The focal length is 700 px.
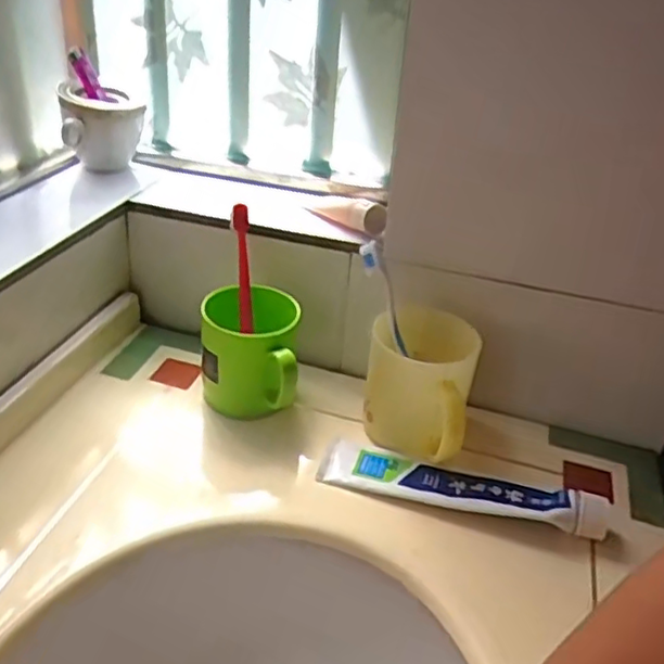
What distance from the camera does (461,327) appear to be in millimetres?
602

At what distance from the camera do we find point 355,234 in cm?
63.3

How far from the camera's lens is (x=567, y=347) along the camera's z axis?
2.043 ft

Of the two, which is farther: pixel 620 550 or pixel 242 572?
pixel 242 572

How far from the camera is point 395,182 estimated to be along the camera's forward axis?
0.572m

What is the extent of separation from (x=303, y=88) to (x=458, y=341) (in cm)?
29.5

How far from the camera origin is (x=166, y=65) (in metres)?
0.715

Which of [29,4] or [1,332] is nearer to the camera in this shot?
[29,4]

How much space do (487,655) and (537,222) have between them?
1.034 feet

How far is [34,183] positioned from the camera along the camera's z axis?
2.307 feet

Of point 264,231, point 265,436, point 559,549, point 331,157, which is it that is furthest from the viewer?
point 331,157

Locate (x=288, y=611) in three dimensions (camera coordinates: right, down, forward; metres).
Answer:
(-0.036, 0.228, 0.579)

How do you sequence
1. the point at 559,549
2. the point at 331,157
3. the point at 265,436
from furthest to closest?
the point at 331,157 > the point at 265,436 > the point at 559,549

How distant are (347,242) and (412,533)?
0.844ft

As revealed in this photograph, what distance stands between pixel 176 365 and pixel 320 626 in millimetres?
268

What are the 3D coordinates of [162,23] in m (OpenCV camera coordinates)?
(-0.171, -0.310, 0.693)

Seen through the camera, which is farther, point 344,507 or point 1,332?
point 1,332

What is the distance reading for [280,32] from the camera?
0.664 metres

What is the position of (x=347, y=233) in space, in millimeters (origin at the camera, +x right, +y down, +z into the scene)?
(14, -90, 638)

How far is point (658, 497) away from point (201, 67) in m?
0.582

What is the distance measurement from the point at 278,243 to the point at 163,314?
0.495 feet

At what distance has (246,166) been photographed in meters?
0.740

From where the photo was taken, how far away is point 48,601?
436 millimetres
